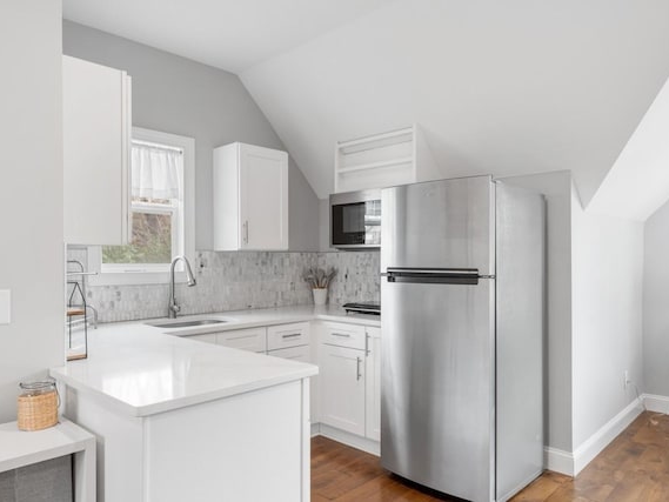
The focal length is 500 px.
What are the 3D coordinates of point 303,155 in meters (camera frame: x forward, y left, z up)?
(4.32, 0.26, 0.82)

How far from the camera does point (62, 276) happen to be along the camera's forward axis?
1834mm

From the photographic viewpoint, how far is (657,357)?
422 centimetres

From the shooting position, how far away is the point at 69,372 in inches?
69.5

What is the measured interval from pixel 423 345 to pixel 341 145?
179cm

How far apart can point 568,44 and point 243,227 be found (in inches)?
92.6

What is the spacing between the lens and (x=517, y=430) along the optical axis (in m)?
2.80

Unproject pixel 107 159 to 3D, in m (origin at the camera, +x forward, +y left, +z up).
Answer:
(1.92, 0.86, 0.35)

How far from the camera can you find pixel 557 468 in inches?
121

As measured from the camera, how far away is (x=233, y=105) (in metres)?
4.02

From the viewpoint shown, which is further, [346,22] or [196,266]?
[196,266]

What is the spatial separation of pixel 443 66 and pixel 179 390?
242 centimetres

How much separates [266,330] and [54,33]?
2103 millimetres

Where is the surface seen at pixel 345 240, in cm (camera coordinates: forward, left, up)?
(369, -8, 8)

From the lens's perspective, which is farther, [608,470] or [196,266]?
[196,266]

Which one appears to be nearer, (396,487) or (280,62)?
(396,487)

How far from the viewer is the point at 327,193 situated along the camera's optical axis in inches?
179

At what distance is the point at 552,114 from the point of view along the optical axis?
2888 millimetres

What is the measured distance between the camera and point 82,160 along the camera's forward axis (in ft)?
6.17

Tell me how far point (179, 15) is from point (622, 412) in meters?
4.18

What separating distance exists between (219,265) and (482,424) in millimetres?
2277
